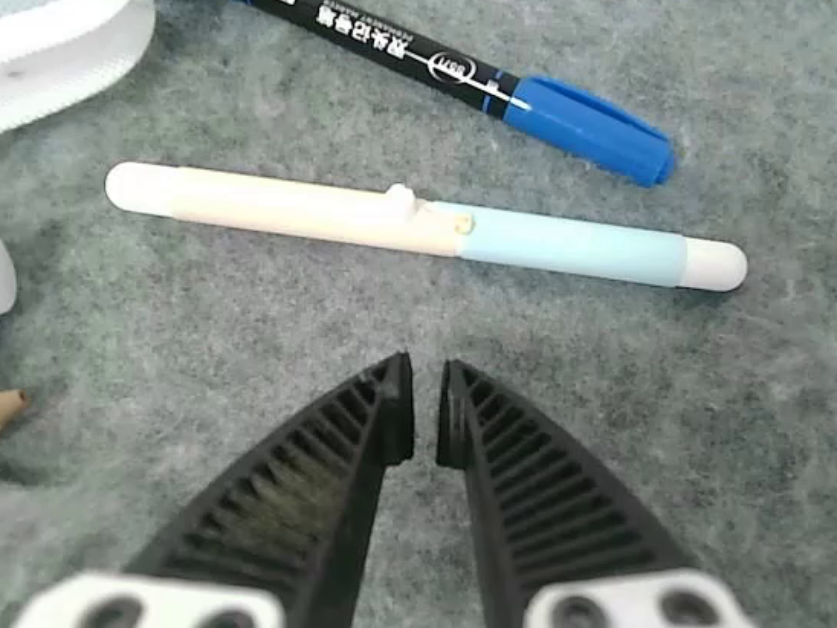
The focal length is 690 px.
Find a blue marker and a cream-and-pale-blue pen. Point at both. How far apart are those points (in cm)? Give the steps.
Blue marker: at (408, 55), depth ≈ 16.8 cm
Cream-and-pale-blue pen: at (423, 223), depth ≈ 15.2 cm
Gap in the image plane ≈ 4.2 cm
Depth gap = 16.8 - 15.2 = 1.6 cm
Total distance = sqrt(gap in the image plane^2 + depth gap^2) = sqrt(4.2^2 + 1.6^2) = 4.5 cm
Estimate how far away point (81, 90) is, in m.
0.162
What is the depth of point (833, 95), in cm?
17.6
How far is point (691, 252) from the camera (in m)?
0.153
